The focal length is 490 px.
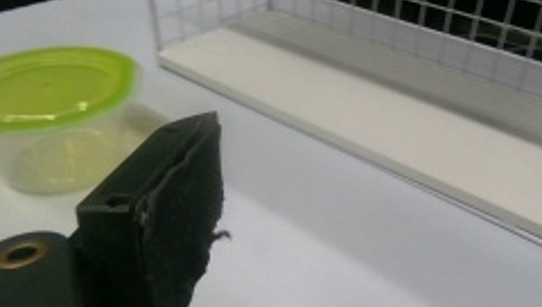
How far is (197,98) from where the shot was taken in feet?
1.392

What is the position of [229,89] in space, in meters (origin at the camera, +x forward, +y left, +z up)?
(0.417, 0.034, 0.054)

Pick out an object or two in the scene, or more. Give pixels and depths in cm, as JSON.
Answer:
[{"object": "tub", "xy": [44, 118], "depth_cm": 28.9}]

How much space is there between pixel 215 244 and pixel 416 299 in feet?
0.384

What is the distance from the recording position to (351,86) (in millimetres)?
414

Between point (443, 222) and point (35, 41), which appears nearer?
point (443, 222)

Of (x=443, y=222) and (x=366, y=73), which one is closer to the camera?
(x=443, y=222)

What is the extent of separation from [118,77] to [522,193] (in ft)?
0.891

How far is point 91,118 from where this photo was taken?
0.291 m

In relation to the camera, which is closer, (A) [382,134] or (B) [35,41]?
(A) [382,134]

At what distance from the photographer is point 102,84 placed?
0.324m

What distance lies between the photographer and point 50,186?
0.325 m

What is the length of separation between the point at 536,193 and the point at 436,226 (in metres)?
0.071

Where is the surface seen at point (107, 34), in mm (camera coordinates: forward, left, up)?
(527, 167, 123)

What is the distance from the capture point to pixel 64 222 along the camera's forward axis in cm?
31.2

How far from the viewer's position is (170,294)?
0.261ft

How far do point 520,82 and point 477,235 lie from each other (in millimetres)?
204

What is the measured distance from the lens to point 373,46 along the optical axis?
0.475m
